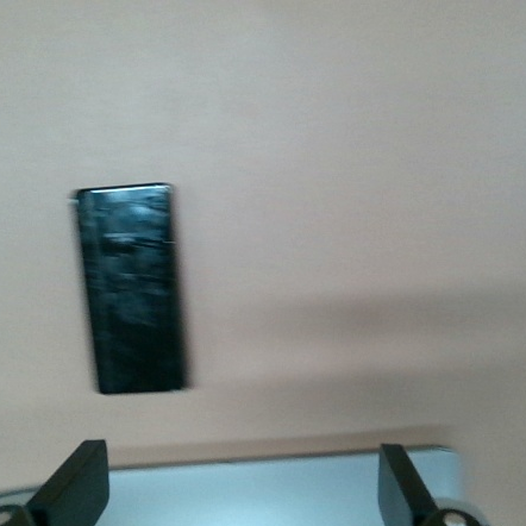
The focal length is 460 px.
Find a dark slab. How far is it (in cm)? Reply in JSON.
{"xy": [130, 289], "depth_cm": 35.3}
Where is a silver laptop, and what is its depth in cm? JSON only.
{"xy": [252, 513], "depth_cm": 37.7}
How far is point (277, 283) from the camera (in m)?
0.353
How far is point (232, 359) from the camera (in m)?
0.363
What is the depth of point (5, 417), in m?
0.375
